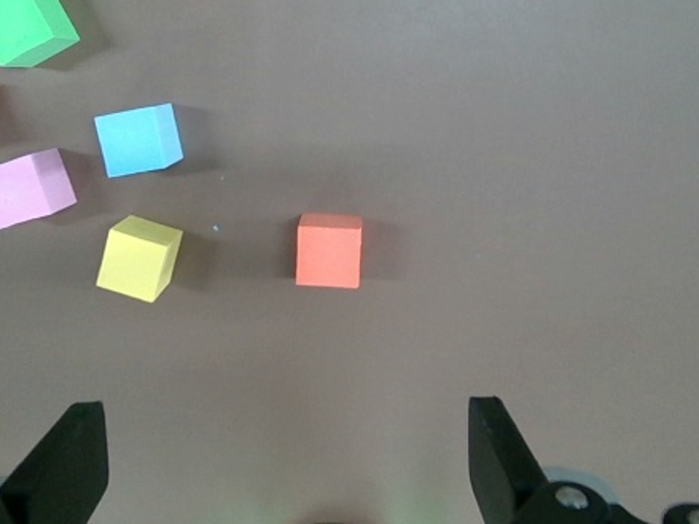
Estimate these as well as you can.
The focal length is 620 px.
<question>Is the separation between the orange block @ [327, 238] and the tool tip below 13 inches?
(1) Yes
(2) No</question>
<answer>(2)</answer>
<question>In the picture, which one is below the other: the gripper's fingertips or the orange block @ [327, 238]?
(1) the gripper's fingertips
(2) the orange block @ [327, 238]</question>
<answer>(1)</answer>
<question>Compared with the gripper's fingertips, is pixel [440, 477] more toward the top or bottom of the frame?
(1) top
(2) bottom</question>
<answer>(2)</answer>
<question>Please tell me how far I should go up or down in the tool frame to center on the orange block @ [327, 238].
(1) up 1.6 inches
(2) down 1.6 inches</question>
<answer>(2)</answer>
